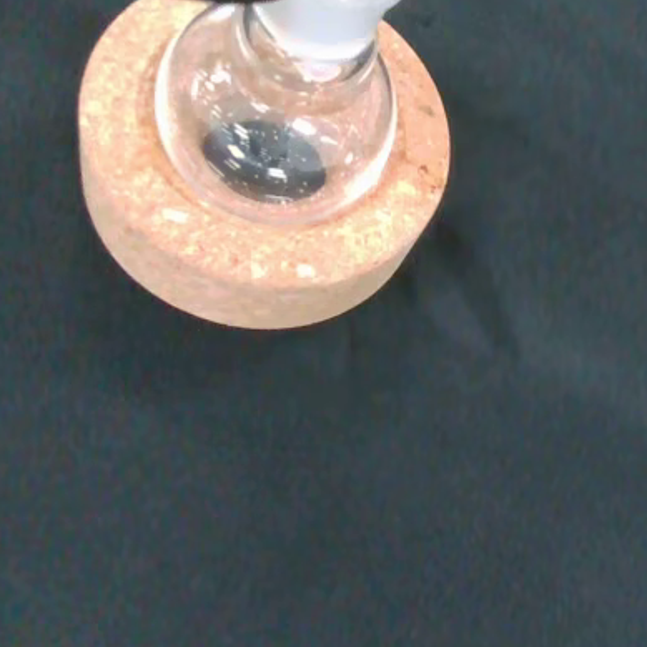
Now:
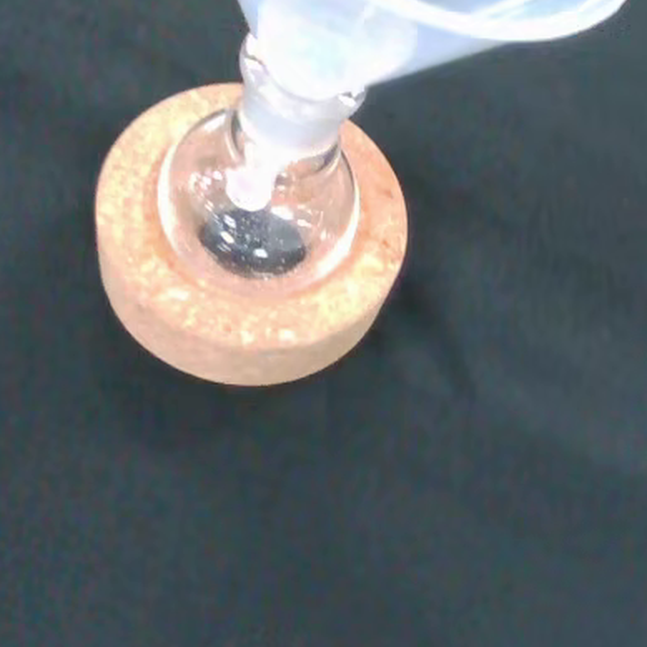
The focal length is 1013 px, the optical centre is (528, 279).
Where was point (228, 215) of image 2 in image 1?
[239, 124]
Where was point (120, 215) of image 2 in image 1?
[108, 117]
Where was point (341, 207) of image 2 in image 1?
[375, 122]
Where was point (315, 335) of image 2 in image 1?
[339, 272]
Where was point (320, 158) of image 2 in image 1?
[352, 61]
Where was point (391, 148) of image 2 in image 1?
[430, 60]
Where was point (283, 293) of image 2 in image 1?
[303, 221]
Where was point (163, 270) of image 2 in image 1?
[159, 186]
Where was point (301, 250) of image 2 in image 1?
[325, 172]
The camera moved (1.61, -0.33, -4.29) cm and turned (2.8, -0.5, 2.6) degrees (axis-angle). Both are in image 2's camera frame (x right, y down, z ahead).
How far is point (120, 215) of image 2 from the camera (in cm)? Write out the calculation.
Same point in image 1: (108, 117)
Lens distortion: small
Corrected for the turn = (108, 117) rotated by (-2.8, 0.5, -2.6) degrees = (115, 187)
Disparity in y = 187 - 215 = -28 px
Pixels from centre = 187 - 279 = -92 px
Depth = (focal length * move down - pixels from centre * move ahead) / disparity = (1013 * (-0.33) - (-92) * (-4.29)) / (-28) = (-334.29 - 394.68) / (-28) = -728.97 / (-28) = 26.0 cm
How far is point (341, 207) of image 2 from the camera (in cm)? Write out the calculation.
Same point in image 1: (375, 122)
Lens distortion: small
Corrected for the turn = (375, 122) rotated by (-2.8, 0.5, -2.6) degrees = (379, 179)
Disparity in x = 379 - 341 = 38 px
Pixels from centre = 379 - 528 = -149 px
Depth = (focal length * move right - pixels from centre * move ahead) / disparity = (1013 * 1.61 - (-149) * (-4.29)) / 38 = (1630.93 - 639.21) / 38 = 991.72 / 38 = 26.1 cm
